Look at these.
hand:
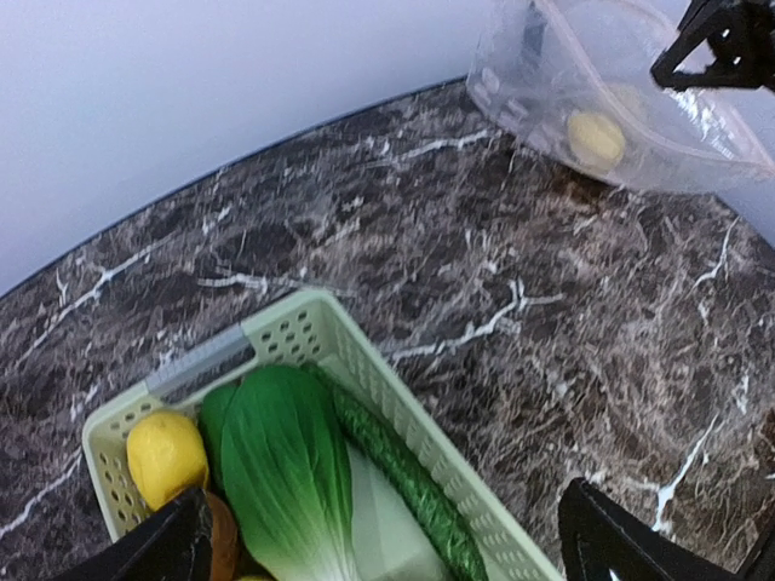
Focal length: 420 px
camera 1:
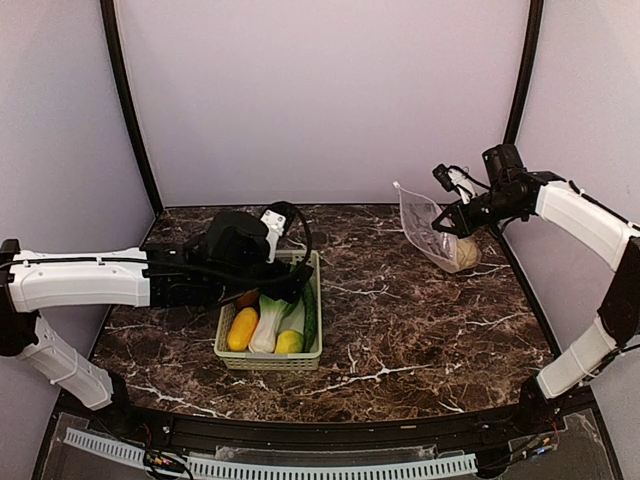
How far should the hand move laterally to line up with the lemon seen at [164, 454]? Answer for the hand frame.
0.139 metres left.
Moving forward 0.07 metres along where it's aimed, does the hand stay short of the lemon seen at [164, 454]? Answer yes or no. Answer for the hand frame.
Yes.
